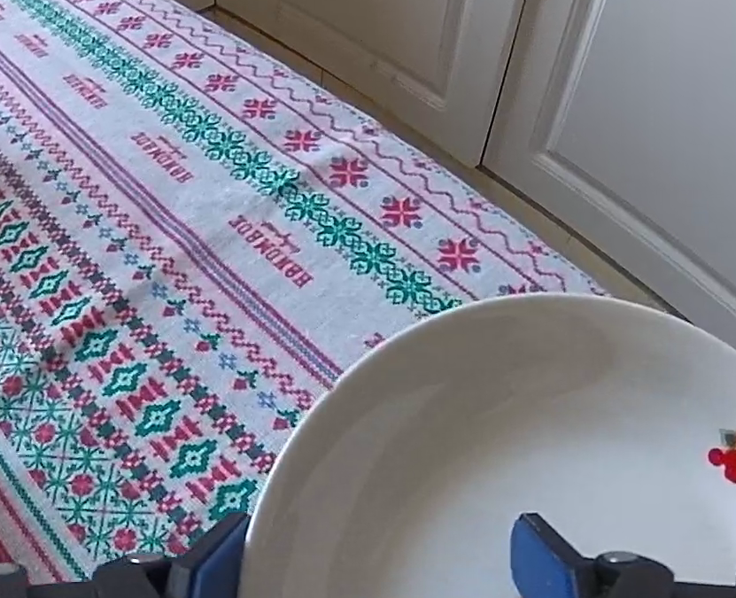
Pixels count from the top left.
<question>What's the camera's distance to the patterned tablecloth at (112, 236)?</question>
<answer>Somewhere near 0.23 m.</answer>
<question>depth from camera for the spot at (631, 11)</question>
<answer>Approximately 0.62 m.</answer>
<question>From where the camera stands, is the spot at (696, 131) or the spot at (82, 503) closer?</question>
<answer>Looks like the spot at (82, 503).</answer>
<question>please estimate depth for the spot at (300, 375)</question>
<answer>0.20 m.</answer>
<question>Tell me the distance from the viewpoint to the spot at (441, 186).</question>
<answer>The spot at (441, 186) sits about 0.26 m away.</answer>
